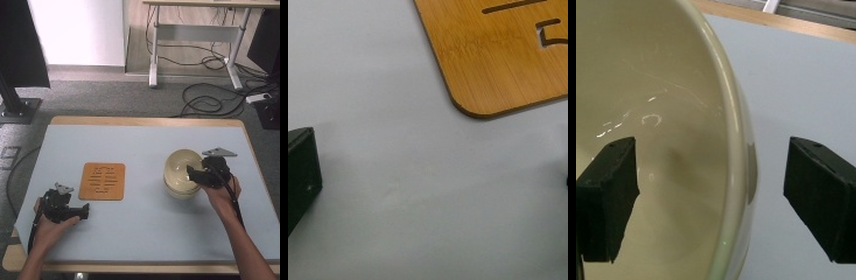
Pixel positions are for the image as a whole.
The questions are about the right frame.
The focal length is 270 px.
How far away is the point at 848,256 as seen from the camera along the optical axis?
0.074m

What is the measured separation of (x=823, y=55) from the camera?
0.311 metres

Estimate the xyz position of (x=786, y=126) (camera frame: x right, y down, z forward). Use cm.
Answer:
(6.3, -1.2, 24.8)

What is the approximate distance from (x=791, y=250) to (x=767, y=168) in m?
0.064

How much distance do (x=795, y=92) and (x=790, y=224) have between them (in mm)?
135

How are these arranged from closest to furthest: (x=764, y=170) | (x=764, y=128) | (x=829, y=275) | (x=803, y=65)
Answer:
1. (x=829, y=275)
2. (x=764, y=170)
3. (x=764, y=128)
4. (x=803, y=65)

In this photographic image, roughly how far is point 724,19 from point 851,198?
0.317 m

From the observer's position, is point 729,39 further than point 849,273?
Yes

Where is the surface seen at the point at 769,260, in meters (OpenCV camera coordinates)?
(0.035, 0.081, 0.182)

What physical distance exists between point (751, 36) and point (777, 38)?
0.099 ft

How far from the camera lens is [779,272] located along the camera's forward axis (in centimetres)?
17.9

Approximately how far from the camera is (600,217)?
6.5cm

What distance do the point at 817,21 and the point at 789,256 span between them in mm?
1662

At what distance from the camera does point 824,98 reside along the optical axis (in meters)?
0.274

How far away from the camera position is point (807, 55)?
1.014 feet

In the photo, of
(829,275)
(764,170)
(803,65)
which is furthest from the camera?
(803,65)

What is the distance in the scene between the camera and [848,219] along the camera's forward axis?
72mm

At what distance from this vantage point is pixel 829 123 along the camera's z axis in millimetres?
255

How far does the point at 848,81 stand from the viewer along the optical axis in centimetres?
29.0

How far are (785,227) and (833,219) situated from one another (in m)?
0.128

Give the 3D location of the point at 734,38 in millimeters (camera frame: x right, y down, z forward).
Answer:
(21, -120, 316)

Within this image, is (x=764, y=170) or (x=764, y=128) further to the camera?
(x=764, y=128)
